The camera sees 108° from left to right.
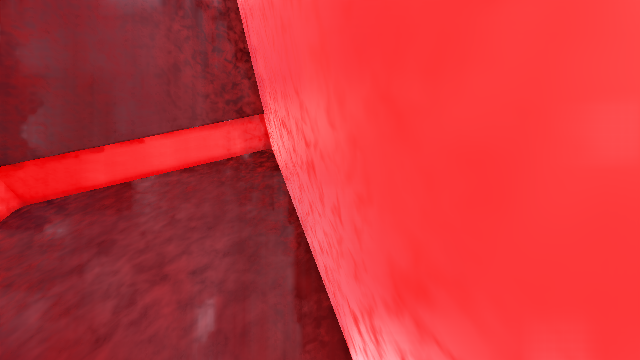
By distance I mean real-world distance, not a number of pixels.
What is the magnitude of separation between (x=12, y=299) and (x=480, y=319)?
936mm

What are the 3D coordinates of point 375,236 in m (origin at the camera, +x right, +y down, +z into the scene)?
(0.034, 0.034, 0.143)

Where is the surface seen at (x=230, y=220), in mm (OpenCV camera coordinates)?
(-268, 121, 701)

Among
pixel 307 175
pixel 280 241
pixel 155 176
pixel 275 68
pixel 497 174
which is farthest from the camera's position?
pixel 155 176

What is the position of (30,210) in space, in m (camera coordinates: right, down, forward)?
(-1.090, 0.115, 0.882)

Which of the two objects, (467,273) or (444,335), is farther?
(444,335)

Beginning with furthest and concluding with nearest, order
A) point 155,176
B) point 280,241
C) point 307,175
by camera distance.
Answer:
point 155,176
point 280,241
point 307,175

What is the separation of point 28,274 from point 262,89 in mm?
791

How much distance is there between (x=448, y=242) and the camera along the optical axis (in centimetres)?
8.0

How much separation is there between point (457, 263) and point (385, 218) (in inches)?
1.83

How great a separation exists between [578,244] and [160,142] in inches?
45.81

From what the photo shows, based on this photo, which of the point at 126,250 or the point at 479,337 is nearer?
the point at 479,337

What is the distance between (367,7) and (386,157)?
0.06 meters

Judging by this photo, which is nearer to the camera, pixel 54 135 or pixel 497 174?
pixel 497 174

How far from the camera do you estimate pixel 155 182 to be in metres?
0.96

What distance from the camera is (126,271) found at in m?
0.58

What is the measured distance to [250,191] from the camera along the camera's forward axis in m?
0.82

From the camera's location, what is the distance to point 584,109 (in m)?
0.04

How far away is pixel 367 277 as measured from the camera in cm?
18.1

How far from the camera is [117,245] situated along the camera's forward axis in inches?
26.17

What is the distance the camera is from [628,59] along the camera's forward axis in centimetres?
3.3

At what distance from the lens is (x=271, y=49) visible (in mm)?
342

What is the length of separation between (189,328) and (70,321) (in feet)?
0.89
